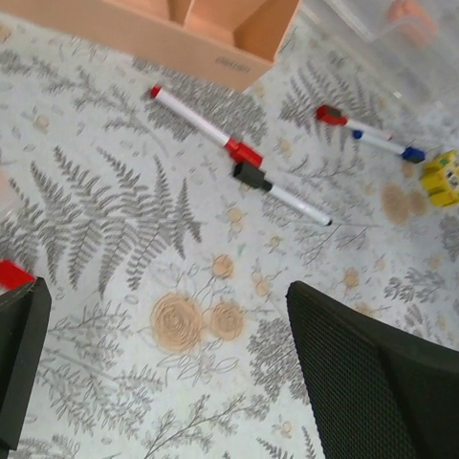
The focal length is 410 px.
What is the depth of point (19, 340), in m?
0.119
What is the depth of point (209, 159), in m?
0.325
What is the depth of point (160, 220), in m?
0.291
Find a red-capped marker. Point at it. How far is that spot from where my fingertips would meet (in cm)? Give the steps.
Where the fingertips would meet: pixel (166, 285), depth ≈ 14.9 cm
Red-capped marker: pixel (242, 152), depth ≈ 32.8 cm
Ahead = object depth − fingertip depth = 32.8 − 14.9 = 17.9 cm
Right of the fingertips ≈ 5.8 cm
Down from the fingertips ≈ -8.4 cm
Straight-line distance = √(ahead² + right² + down²) = √(17.9² + 5.8² + (-8.4)²) = 20.6 cm
